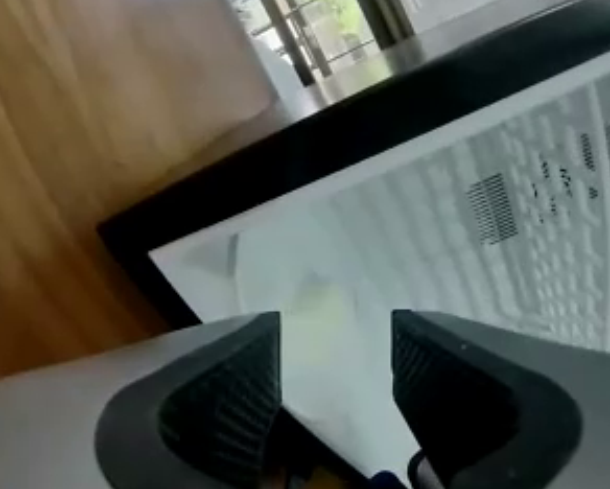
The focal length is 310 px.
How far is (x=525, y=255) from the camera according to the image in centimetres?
30.3

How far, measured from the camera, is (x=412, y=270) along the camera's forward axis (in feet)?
1.118

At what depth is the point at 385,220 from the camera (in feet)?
1.024

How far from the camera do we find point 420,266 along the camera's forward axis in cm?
33.7

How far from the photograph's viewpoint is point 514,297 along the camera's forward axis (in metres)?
0.338

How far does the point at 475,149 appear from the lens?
0.829 feet

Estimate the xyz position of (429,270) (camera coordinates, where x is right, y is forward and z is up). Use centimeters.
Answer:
(13.6, 33.8, -3.3)

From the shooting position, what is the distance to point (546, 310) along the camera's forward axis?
0.313 metres

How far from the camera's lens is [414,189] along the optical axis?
28.8cm

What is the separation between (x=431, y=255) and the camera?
327 millimetres
